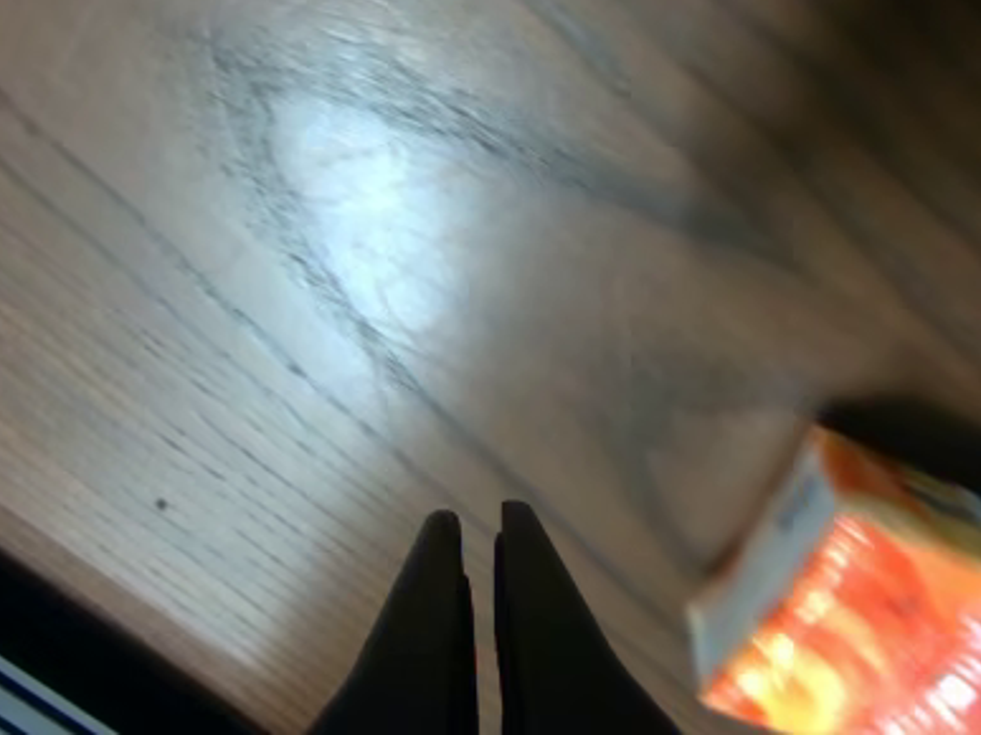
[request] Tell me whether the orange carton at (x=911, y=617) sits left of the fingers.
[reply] Nope
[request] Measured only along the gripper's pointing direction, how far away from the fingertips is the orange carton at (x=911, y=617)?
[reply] 25 millimetres
